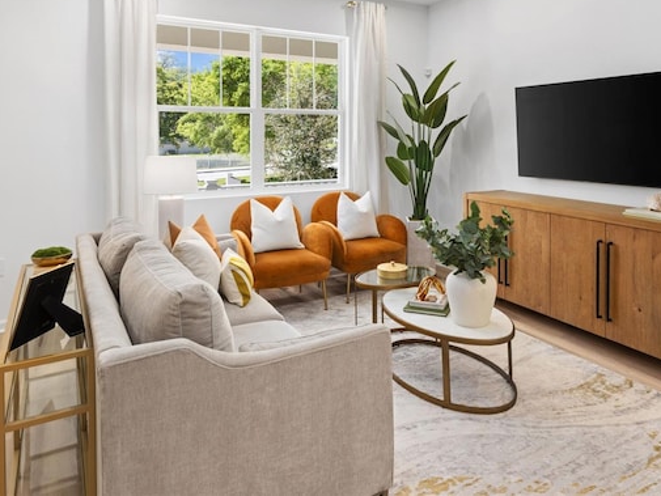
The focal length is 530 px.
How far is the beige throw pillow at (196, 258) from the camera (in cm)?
263.9
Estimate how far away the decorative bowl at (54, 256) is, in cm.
272.9
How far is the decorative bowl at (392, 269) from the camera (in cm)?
330.4
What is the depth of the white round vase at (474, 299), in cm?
261.5
